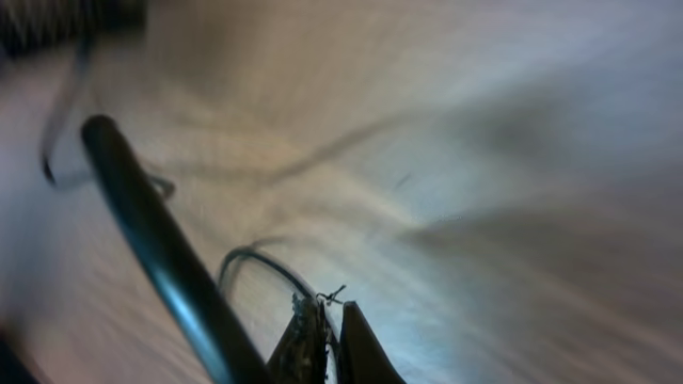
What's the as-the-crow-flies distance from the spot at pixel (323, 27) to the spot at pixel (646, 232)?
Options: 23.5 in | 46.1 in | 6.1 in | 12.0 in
6.1 in
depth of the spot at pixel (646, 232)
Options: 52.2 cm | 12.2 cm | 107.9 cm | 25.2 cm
12.2 cm
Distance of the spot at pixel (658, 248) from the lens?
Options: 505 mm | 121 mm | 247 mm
121 mm
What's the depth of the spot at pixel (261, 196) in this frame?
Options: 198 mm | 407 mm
198 mm
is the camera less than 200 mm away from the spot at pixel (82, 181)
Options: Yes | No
No
